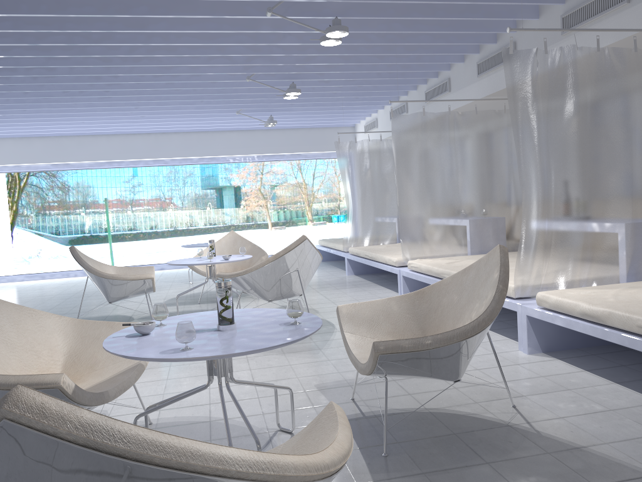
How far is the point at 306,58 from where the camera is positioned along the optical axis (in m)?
5.74

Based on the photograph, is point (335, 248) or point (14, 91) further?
point (335, 248)

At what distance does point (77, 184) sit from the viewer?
11286mm

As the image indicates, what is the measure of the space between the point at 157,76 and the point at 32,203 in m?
6.49

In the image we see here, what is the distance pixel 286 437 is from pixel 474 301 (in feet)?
3.36

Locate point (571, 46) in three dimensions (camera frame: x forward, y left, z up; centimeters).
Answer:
(339, -153, 118)

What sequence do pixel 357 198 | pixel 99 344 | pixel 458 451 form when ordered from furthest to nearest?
pixel 357 198 → pixel 99 344 → pixel 458 451

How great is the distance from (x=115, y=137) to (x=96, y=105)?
2.49 meters

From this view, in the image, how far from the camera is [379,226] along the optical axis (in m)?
7.86

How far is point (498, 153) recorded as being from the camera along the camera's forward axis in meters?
5.75

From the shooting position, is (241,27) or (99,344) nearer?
(99,344)

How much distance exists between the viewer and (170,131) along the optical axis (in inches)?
389

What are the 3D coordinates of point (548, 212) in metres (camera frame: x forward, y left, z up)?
(3.47, -1.42, 0.18)

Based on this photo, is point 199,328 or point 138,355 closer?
point 138,355

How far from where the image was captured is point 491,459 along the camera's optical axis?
6.81 feet

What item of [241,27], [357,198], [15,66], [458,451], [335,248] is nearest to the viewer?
[458,451]

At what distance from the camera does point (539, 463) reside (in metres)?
2.03

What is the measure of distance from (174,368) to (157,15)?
8.37ft

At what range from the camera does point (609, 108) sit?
3.50m

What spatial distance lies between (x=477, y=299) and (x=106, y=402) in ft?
5.28

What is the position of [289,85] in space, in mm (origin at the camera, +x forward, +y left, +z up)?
(6141, 343, 1721)

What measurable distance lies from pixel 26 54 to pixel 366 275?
4738mm

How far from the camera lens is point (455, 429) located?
2367 mm
